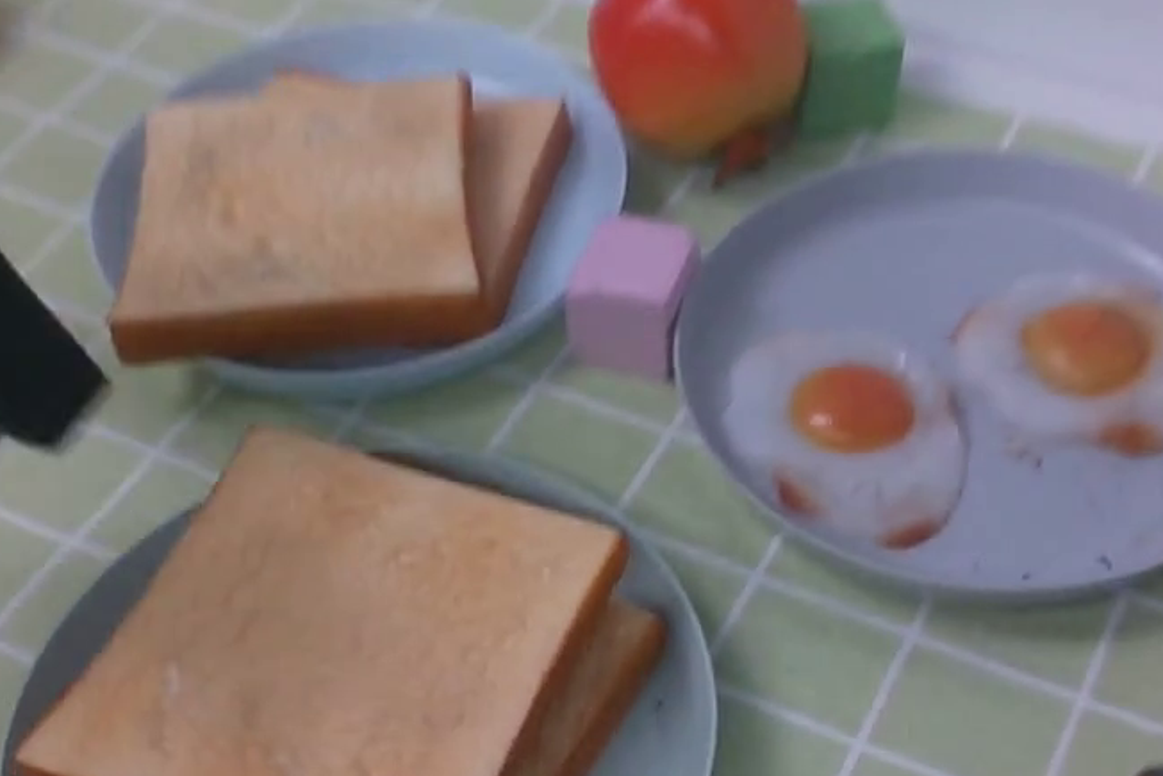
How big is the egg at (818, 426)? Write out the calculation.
Actual size: about 7.5 cm
Edges: (727, 403), (965, 463)
Size in the image = sqrt((965 - 727)^2 + (463 - 403)^2) = 245 px
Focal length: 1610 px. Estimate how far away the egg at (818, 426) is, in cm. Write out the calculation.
Depth = focal length * actual size / size in the image = 1610 * 7.5 / 245 = 49.3 cm
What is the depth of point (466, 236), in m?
0.517
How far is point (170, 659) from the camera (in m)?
0.411
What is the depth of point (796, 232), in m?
0.548
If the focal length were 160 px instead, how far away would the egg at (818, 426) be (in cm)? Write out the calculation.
Depth = focal length * actual size / size in the image = 160 * 7.5 / 245 = 4.9 cm
